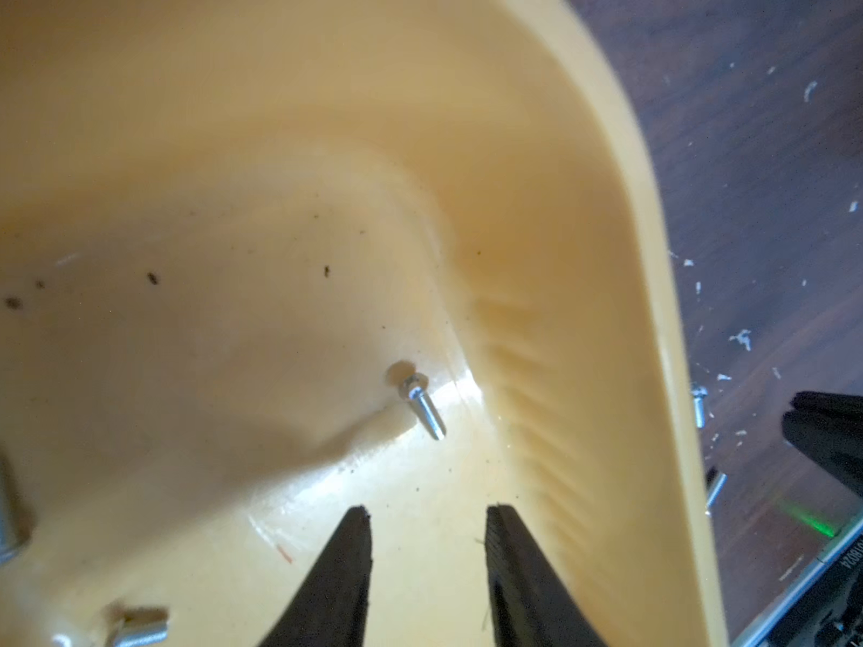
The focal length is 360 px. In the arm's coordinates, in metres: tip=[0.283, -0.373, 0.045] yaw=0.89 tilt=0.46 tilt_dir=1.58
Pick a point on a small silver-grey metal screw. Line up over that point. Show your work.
Small silver-grey metal screw: pixel (1, 535)
Going straight down, the gripper lands at: (394, 467)
Offset right in the image ≈ -0.096 m
Offset up in the image ≈ 0.004 m
Image right, in the arm's axes = (cos(yaw), sin(yaw)) = (cos(0.89), sin(0.89)) = (0.629, 0.777)
Image up, in the arm's axes = (-sin(yaw), cos(yaw)) = (-0.777, 0.629)
Move = offset right × image right + offset up × image up = -0.096 × (0.629, 0.777) + 0.004 × (-0.777, 0.629) = (-0.063, -0.072) m
Goal = tip + move = (0.283, -0.373) + (-0.063, -0.072) = (0.220, -0.445) m
Length of the move = √((-0.063)² + (-0.072)²) = 0.096 m
Lined up before moving (within 0.02 m)? 0.096 ≥ 0.02, so no
